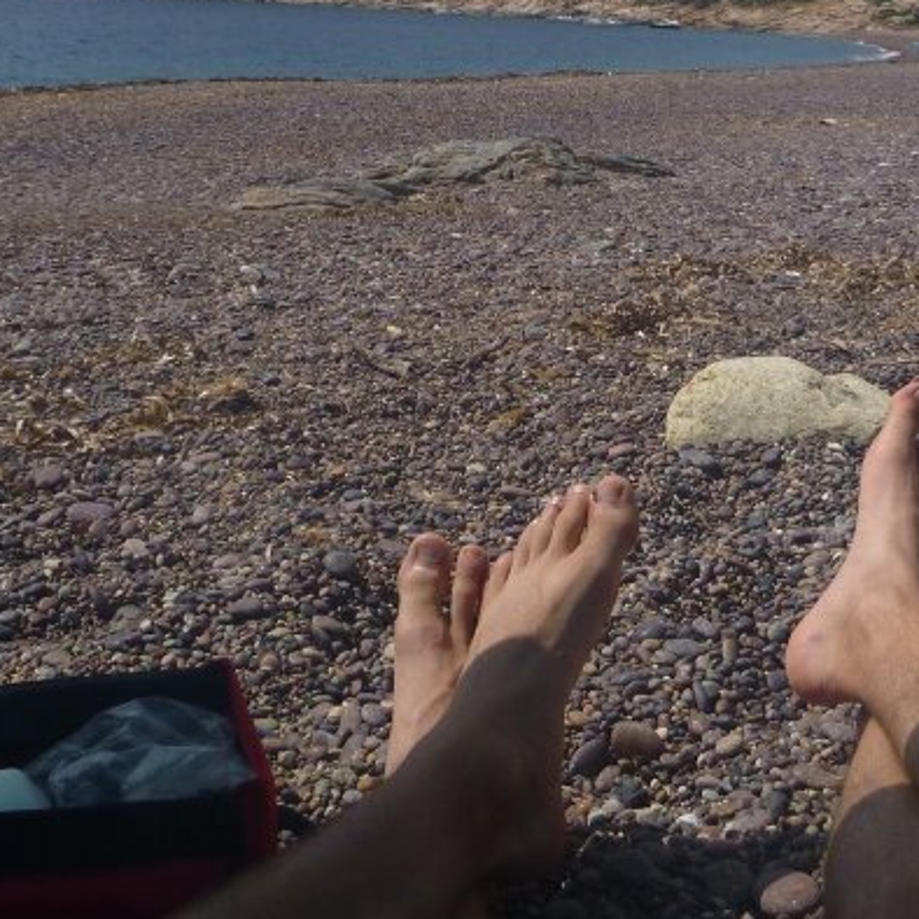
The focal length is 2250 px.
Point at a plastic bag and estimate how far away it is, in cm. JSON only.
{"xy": [143, 756], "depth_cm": 136.9}
